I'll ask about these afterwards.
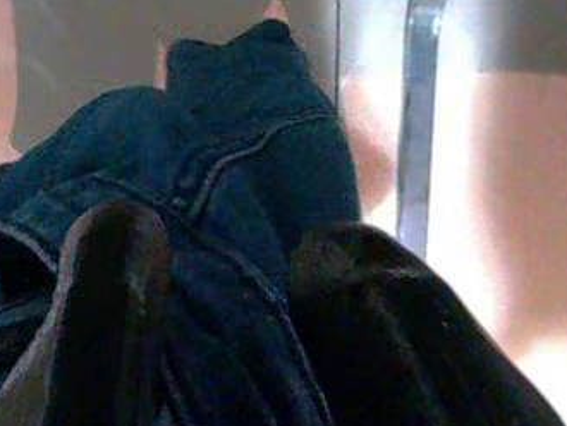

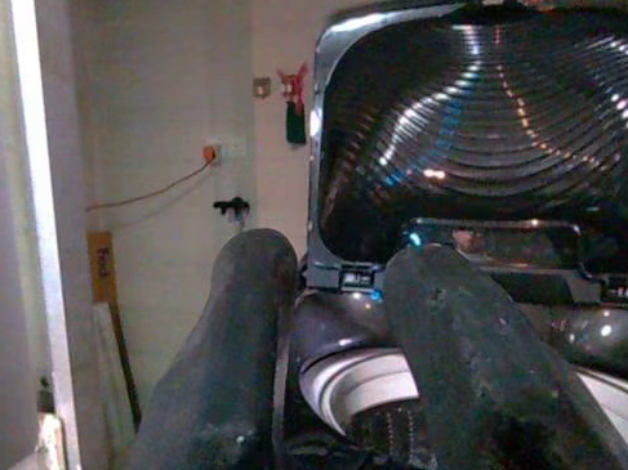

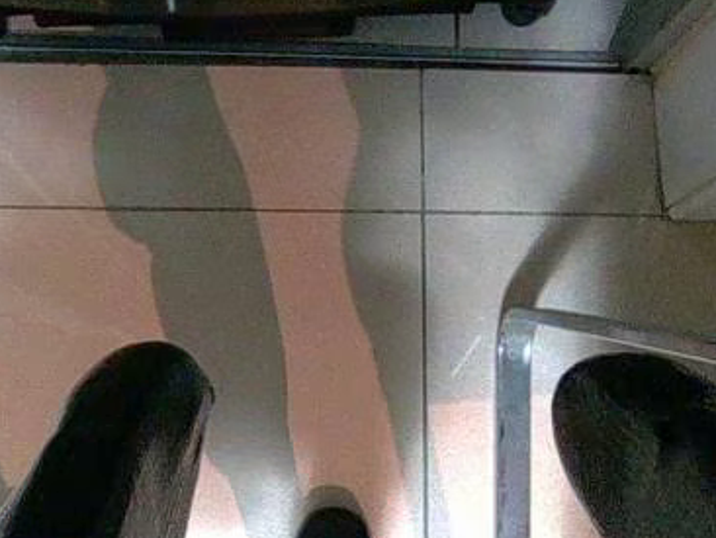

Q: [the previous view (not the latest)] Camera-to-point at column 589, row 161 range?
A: I'd estimate 62 cm.
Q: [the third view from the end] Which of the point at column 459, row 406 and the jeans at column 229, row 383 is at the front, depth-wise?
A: Going with the point at column 459, row 406.
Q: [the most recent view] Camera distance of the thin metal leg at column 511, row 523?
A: Close to 66 cm.
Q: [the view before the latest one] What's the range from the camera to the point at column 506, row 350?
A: 7 cm, roughly.
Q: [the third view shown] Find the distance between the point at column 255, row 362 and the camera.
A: Maybe 66 cm.
